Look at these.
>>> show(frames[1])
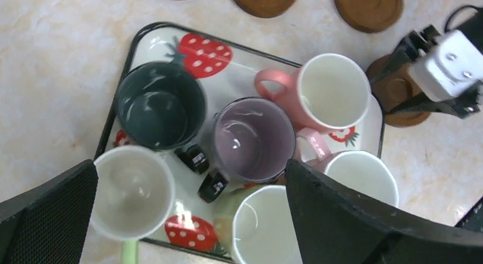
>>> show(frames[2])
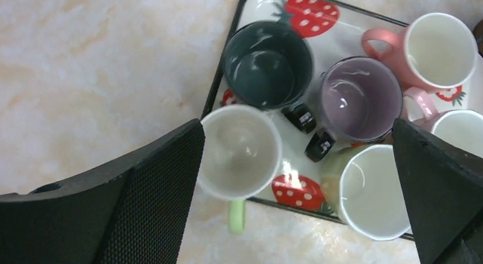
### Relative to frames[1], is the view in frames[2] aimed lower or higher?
Lower

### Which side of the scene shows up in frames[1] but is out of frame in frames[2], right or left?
Right

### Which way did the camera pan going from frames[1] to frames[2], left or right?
Left

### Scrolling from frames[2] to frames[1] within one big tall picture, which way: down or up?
Up

